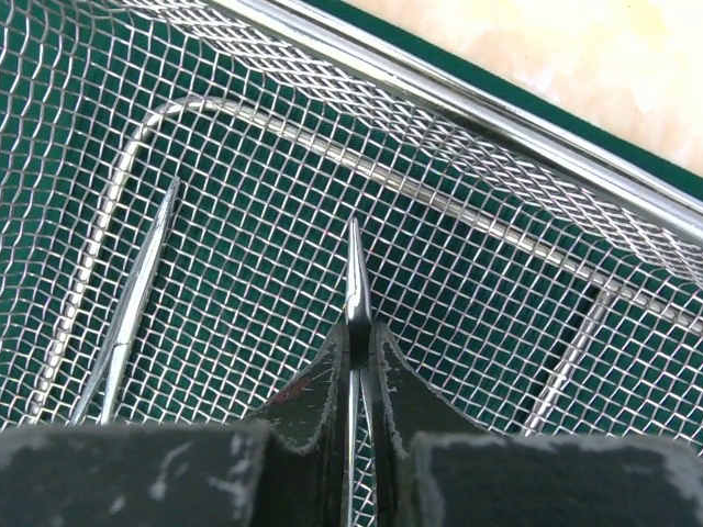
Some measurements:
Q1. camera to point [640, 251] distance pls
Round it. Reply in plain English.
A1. 13 cm from the camera.

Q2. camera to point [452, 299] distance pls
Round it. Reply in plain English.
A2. 15 cm from the camera.

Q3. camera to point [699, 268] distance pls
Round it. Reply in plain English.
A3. 11 cm from the camera.

